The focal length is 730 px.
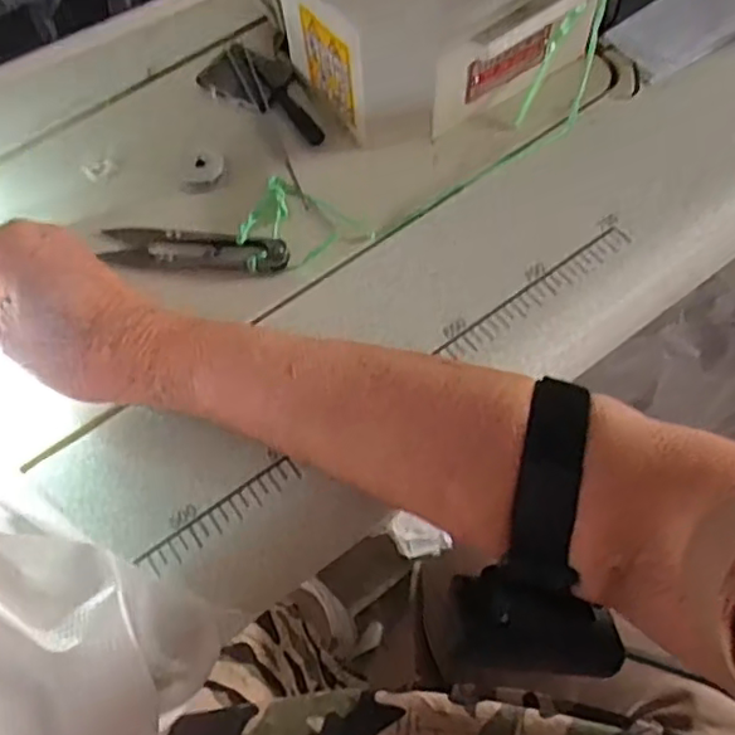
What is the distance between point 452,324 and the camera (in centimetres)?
34.6

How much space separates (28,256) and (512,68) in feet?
0.846

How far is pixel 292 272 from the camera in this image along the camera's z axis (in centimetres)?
36.2

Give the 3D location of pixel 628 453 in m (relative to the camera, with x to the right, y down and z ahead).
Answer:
(0.090, 0.030, 0.252)

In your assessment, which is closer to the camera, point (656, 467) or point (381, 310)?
point (656, 467)

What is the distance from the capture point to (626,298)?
35.4 cm

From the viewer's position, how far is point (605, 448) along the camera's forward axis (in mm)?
254

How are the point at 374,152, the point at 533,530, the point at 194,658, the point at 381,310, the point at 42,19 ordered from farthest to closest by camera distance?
the point at 374,152 > the point at 381,310 > the point at 194,658 > the point at 533,530 > the point at 42,19

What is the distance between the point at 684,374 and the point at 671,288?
411 mm

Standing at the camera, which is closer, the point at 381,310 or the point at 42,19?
the point at 42,19

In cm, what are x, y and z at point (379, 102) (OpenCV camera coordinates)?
(0.6, -13.3, 36.9)

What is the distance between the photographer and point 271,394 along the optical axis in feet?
0.935

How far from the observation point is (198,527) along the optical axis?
30.9cm

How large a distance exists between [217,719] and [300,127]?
1.163ft

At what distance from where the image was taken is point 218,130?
40.4 centimetres

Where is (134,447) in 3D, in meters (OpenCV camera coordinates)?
(-0.104, 0.036, 0.327)

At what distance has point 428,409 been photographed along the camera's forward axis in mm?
272

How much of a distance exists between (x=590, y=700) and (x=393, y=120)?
35.3 cm

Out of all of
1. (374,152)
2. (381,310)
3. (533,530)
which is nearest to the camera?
(533,530)

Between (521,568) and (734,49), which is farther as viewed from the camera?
(734,49)

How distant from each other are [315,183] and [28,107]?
0.177 m

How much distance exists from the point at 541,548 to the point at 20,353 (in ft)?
0.705

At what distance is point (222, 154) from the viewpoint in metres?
0.396
